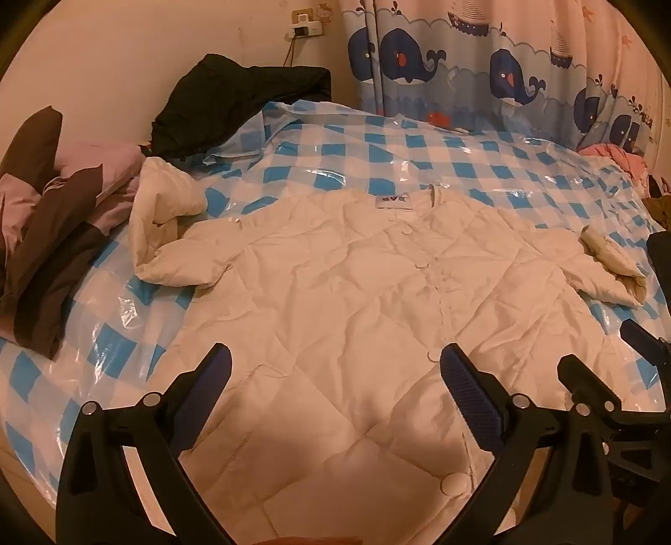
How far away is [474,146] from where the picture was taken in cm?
57.5

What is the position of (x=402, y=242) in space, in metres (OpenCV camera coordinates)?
(0.096, -0.043, 0.352)

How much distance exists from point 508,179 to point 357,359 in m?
0.588

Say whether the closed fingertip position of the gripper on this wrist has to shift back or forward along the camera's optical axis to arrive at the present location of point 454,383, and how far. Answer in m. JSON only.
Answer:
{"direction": "back", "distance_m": 0.038}

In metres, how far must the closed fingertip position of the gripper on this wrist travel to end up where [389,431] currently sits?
0.100

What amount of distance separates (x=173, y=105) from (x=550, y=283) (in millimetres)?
906

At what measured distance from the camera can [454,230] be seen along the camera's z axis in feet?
1.232

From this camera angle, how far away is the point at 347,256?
1.041ft

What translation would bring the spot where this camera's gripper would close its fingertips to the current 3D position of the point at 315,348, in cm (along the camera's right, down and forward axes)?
(-1.7, 3.3, 9.6)

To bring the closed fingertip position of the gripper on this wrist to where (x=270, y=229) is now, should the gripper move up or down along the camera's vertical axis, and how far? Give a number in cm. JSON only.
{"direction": "up", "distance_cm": 9.7}

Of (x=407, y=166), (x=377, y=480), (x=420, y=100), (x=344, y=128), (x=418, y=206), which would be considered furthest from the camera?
(x=420, y=100)

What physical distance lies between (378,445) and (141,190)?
359mm

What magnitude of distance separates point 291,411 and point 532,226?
47.7 cm

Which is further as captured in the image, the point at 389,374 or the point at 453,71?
the point at 453,71

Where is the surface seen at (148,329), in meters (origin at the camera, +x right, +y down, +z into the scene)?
(-0.222, 0.068, 0.246)

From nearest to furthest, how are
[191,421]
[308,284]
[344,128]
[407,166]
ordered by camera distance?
[191,421] → [308,284] → [407,166] → [344,128]

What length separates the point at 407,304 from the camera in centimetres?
25.6

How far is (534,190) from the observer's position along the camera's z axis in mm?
467

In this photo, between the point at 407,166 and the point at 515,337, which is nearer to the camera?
the point at 515,337

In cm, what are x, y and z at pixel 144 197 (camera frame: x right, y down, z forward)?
(-22.5, -9.0, 23.8)

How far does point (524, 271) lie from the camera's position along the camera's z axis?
0.274 meters

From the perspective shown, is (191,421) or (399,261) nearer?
(191,421)

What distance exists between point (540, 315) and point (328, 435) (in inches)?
10.13

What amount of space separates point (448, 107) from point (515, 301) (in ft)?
2.816

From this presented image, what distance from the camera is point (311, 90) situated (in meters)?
0.664

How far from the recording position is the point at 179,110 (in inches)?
19.61

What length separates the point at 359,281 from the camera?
282mm
